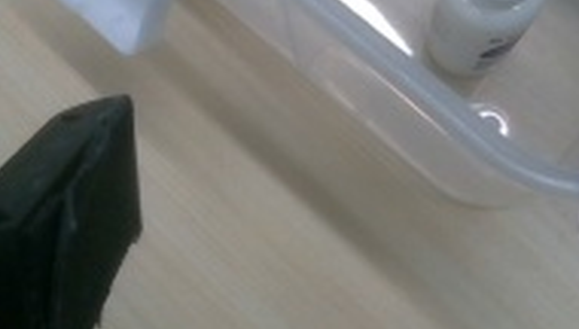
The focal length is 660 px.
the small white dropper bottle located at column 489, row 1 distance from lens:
18 centimetres.
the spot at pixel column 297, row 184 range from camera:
24 centimetres.
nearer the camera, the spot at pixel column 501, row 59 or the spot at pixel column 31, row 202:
The spot at pixel column 31, row 202.
